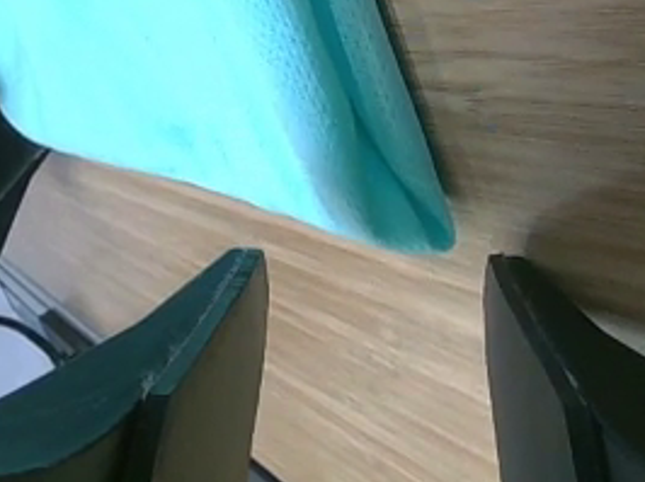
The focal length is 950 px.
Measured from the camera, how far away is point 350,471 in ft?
0.904

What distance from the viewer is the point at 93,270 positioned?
44.6 centimetres

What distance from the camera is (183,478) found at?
0.315ft

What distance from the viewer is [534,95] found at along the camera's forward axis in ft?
0.402

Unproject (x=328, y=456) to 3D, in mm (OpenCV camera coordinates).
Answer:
(2, 63, 287)

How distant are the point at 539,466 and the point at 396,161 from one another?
6.0 centimetres

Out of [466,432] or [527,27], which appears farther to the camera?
[466,432]

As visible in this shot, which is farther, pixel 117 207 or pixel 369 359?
pixel 117 207

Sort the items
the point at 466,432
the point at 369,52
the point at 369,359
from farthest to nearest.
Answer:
the point at 369,359 → the point at 466,432 → the point at 369,52

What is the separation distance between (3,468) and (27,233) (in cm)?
51.1

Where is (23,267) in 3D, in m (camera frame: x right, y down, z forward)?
(-0.198, 0.017, 0.649)

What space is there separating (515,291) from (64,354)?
0.539 meters

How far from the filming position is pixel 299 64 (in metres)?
0.141

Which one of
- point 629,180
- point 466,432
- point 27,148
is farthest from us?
point 27,148

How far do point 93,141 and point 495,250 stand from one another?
14.8 centimetres

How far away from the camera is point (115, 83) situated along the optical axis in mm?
222

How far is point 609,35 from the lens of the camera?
10.6cm

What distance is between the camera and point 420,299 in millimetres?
182

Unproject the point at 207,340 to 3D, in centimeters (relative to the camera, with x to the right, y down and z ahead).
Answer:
(-1.2, 1.1, 10.7)

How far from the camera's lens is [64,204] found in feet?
1.394

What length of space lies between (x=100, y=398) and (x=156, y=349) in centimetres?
1.4

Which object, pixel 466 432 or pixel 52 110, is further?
pixel 52 110

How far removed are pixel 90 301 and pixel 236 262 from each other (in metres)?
0.377
